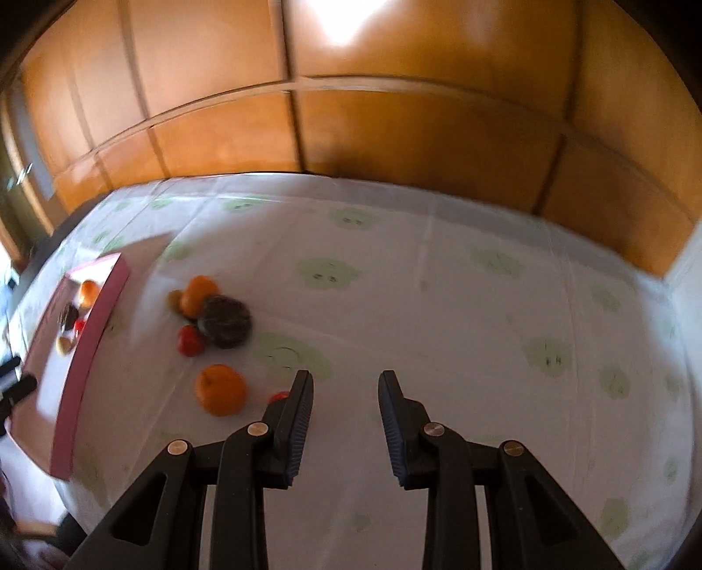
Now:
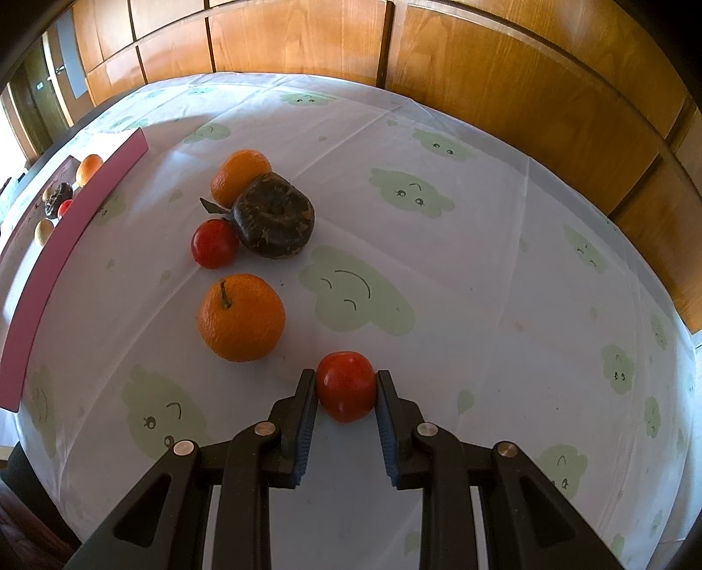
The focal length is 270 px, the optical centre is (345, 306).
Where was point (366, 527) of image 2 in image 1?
[323, 515]
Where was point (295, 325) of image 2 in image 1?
[255, 389]
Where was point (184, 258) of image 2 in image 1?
[177, 357]
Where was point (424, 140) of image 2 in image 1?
[337, 219]
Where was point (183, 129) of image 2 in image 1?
[154, 248]
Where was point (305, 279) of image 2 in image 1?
[257, 358]
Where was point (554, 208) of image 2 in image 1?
[462, 236]
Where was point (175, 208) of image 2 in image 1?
[164, 321]
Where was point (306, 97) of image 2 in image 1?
[242, 202]
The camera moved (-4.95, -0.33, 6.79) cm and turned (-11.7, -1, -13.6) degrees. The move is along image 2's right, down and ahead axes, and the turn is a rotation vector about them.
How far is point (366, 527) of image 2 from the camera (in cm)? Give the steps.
Match in image 1: (323, 515)
Lens distortion: too large to triangulate
Depth by eye ≈ 9.4 cm
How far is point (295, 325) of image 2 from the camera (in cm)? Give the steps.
Match in image 1: (255, 389)
Lens distortion: too large to triangulate
Depth by eye ≈ 13.5 cm
